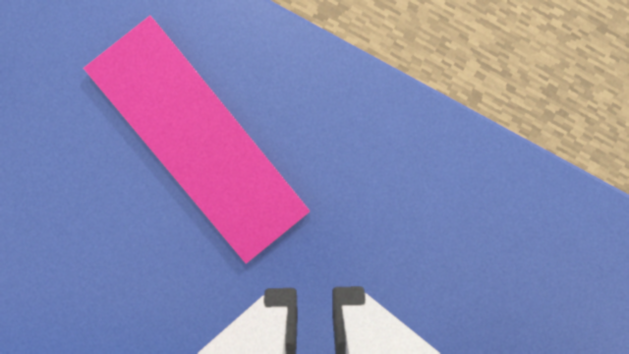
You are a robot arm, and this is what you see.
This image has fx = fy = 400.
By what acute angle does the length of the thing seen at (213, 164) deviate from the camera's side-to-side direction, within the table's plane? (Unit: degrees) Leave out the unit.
51
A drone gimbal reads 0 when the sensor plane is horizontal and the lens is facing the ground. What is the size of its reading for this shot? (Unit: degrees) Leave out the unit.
3
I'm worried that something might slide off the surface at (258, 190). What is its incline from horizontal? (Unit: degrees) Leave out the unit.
0
